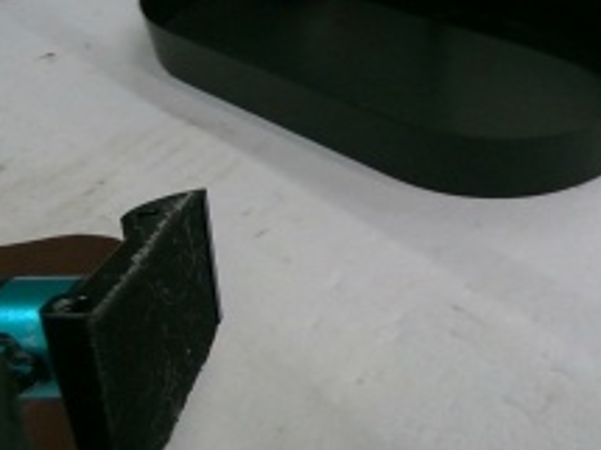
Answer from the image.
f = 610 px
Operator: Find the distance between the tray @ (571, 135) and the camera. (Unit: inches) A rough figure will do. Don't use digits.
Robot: nine inches
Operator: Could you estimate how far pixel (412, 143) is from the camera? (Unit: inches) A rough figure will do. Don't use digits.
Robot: nine inches
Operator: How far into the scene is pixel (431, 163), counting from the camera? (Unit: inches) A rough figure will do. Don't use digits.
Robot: nine inches
